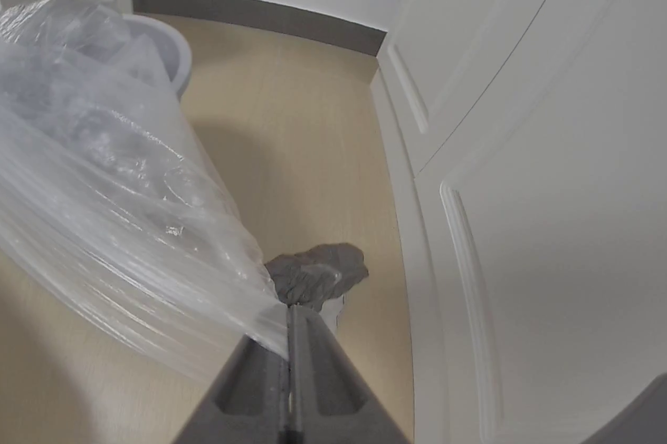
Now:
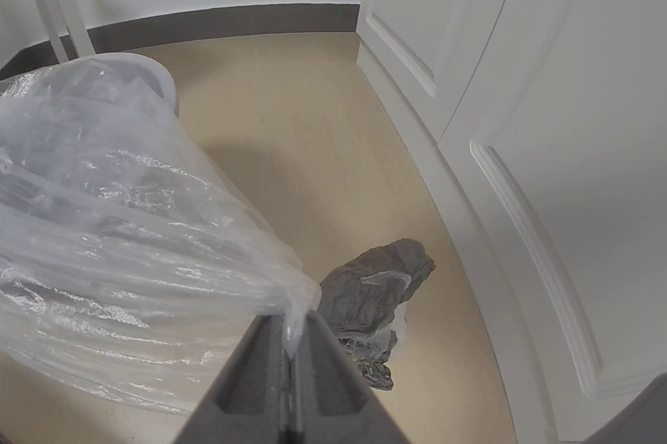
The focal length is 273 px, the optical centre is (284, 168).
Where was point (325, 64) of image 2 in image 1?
[340, 79]
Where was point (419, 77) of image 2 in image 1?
[416, 113]
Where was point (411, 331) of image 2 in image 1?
[342, 332]
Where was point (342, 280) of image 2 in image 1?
[284, 263]
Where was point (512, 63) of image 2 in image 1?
[494, 120]
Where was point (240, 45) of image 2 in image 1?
[267, 39]
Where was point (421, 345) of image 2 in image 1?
[347, 353]
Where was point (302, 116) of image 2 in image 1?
[303, 120]
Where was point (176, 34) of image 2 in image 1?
[211, 12]
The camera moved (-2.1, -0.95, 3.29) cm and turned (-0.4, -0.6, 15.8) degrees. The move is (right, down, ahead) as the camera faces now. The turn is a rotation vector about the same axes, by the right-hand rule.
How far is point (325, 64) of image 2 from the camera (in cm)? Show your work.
Match in image 1: (340, 79)
Lens distortion: small
With the camera's turn undone = (340, 79) rotated by (0.4, 0.6, -15.8) degrees = (316, 64)
Disparity in x = 316 − 325 = -9 px, too small to triangulate
Estimated depth ≈ 68.7 cm
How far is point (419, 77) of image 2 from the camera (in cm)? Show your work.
Match in image 1: (416, 113)
Lens distortion: too large to triangulate
Estimated depth ≈ 39.4 cm
